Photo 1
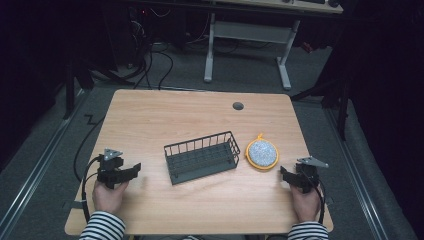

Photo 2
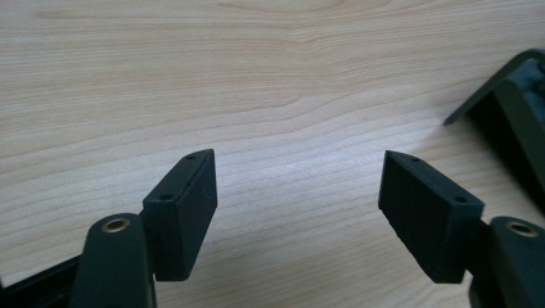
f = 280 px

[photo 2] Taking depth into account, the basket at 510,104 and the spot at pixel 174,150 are 17.5 cm apart.
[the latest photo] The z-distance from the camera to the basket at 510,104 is 14.1 cm.
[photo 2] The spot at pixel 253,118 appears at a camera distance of 16.2 cm.
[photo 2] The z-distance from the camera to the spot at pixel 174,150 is 14.8 cm.
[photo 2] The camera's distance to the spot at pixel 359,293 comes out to 12.5 cm.
